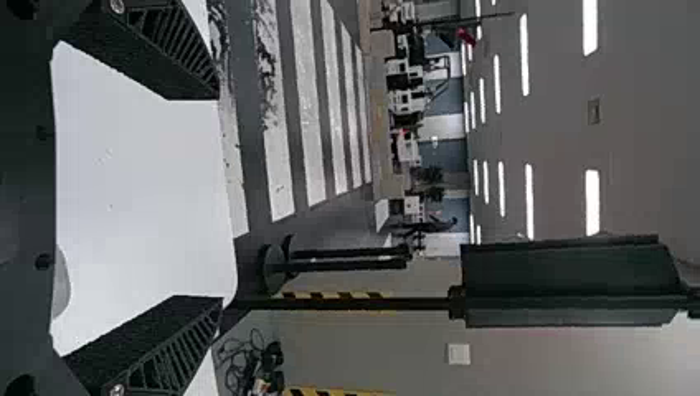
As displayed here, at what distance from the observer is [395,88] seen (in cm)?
899.1

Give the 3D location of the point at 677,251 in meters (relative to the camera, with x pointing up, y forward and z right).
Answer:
(-0.378, 2.433, 2.203)

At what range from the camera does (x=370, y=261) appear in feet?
7.083

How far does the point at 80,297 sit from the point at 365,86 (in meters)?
6.273

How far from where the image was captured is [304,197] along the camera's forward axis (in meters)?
3.063

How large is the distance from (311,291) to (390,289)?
53.6cm

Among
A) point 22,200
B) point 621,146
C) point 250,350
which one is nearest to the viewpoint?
point 22,200

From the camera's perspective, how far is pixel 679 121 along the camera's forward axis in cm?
236.4

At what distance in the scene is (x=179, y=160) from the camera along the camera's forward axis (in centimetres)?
46.5

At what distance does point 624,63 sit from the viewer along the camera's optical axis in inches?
115.99

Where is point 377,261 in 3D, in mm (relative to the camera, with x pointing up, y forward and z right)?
(-390, 2152, 129)

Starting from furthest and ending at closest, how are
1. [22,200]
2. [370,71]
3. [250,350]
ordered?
1. [370,71]
2. [250,350]
3. [22,200]

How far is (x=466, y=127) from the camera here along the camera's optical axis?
12774 mm

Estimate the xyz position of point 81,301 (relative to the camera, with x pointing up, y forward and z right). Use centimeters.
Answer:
(-9.7, 32.8, -25.3)

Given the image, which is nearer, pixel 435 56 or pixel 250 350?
pixel 250 350

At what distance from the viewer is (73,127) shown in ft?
1.076

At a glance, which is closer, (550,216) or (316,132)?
(316,132)

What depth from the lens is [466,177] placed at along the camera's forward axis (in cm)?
1298.6

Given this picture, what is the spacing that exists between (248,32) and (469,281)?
194.2 centimetres

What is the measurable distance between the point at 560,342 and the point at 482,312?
0.936 metres

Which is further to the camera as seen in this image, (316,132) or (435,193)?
(435,193)

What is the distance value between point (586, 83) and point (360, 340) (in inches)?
136.04

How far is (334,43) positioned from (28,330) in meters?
4.634
